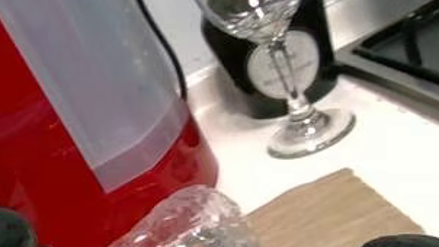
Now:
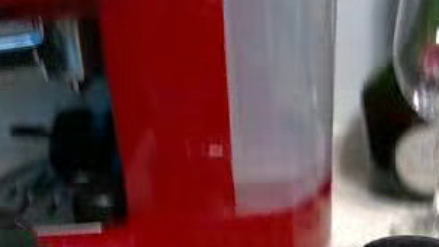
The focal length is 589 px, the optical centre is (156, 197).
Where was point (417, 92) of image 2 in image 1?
[230, 17]
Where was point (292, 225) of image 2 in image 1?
[160, 183]
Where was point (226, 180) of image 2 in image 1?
[85, 170]
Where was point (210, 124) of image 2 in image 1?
[47, 128]
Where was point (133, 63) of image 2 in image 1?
out of view
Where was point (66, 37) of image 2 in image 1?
out of view
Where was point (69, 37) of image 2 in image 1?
out of view
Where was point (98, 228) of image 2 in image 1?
out of view
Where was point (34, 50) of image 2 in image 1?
out of view
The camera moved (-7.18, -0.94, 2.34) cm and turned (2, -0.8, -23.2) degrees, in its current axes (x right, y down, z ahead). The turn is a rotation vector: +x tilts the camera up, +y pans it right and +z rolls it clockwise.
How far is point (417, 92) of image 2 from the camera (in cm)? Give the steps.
Same point in image 1: (230, 17)
Lens distortion: small
Corrected for the turn = (230, 17) rotated by (-2, 0.8, 23.2) degrees = (298, 83)
Shift in x = 298 - 417 = -119 px
Pixels from centre = 298 - 156 = 142 px
Depth = (focal length * move right - pixels from centre * move ahead) / shift = (589 * (-7.18) - 142 * 2.34) / (-119) = (-4229.02 - 332.28) / (-119) = -4561.3 / (-119) = 38.3 cm
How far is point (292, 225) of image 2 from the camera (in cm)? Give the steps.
Same point in image 1: (160, 183)
Lens distortion: small
Corrected for the turn = (160, 183) rotated by (-2, 0.8, 23.2) degrees = (169, 207)
Shift in x = 169 - 292 = -123 px
Pixels from centre = 169 - 156 = 13 px
Depth = (focal length * move right - pixels from centre * move ahead) / shift = (589 * (-7.18) - 13 * 2.34) / (-123) = (-4229.02 - 30.42) / (-123) = -4259.44 / (-123) = 34.6 cm
